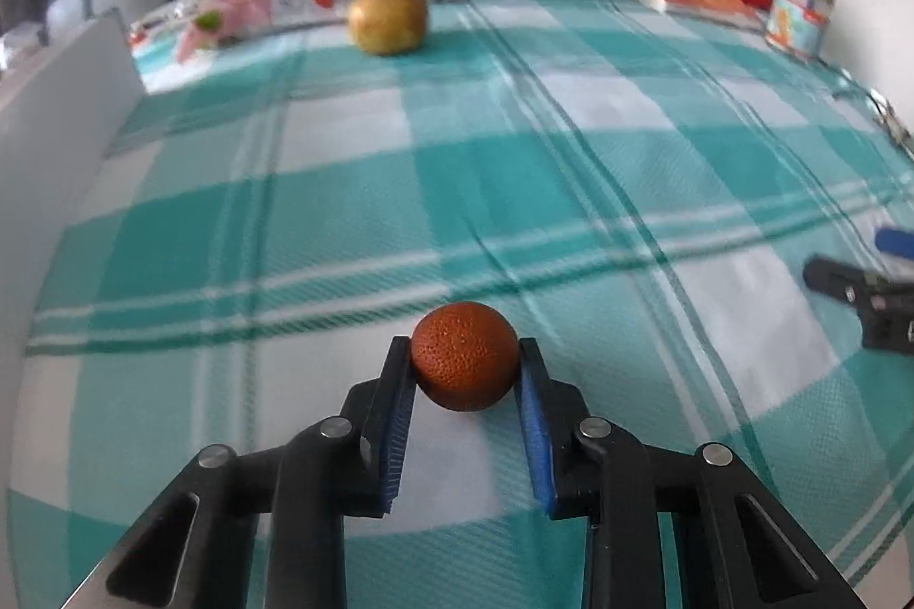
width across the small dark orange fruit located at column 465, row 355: 3 cm.
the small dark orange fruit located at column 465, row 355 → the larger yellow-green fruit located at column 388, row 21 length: 26 cm.
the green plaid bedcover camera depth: 21 cm.
